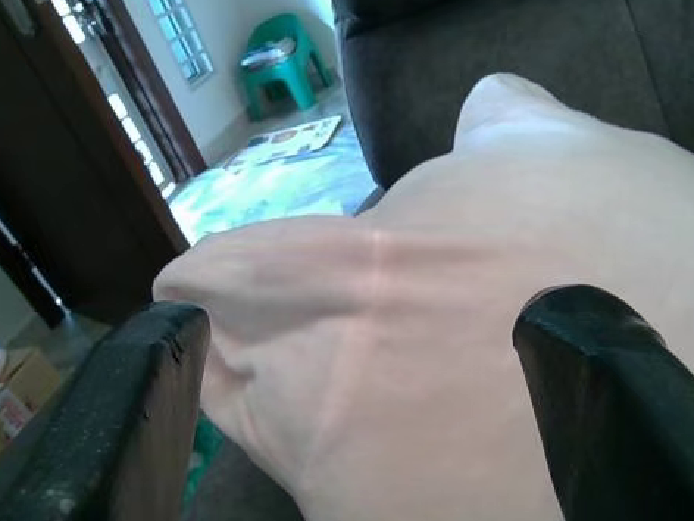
viewer distance to the pillow at [466, 302] (cm):
24.3
the spot at [571, 477] z-depth (cm):
8.6
the spot at [460, 233] depth estimate (cm):
26.3
farther from lens, the spot at [525, 222] or the spot at [428, 25]:
spot at [428, 25]
camera-to-spot at [258, 405] distance (cm):
26.2
viewer distance to the spot at [306, 440] (cm):
24.5
the spot at [622, 169] range from camera (cm):
31.4
